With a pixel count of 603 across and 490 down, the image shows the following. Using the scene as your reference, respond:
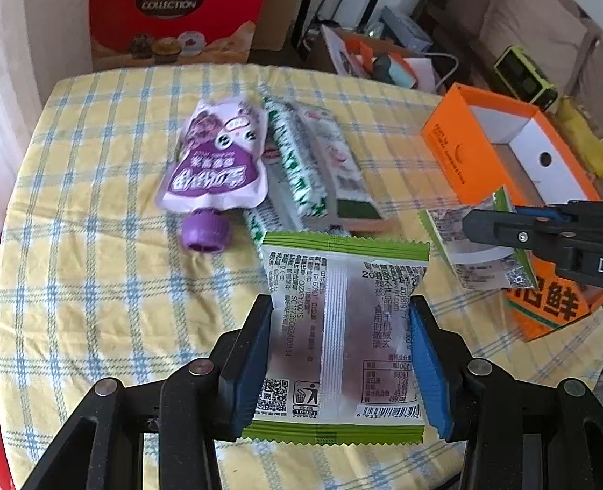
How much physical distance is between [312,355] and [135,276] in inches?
5.39

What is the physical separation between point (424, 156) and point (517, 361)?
221mm

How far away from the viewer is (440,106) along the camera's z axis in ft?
0.972

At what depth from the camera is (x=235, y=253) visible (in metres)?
0.214

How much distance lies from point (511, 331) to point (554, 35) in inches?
43.28

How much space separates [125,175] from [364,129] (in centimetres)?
22.6

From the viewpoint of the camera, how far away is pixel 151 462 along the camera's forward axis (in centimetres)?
14.2

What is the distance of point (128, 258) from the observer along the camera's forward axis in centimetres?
19.3

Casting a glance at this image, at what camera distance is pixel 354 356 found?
10.7cm

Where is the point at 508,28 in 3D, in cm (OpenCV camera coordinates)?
(58.3, -62.2, 66.7)

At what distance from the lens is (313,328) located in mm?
108

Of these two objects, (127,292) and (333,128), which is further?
(333,128)

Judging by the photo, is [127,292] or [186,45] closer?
[127,292]

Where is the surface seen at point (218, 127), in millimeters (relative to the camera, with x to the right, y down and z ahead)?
(-62, -83, 224)

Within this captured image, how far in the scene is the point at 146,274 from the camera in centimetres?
19.1

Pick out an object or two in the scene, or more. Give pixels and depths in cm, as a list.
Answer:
- green-edged snack packet [345,335]: 10.8 cm
- red gift box [178,10]: 42.0 cm
- yellow checked cloth [90,206]: 20.1 cm
- purple spout pouch [216,174]: 21.3 cm

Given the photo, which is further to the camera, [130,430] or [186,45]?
[186,45]

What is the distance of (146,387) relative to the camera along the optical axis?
7.8 centimetres
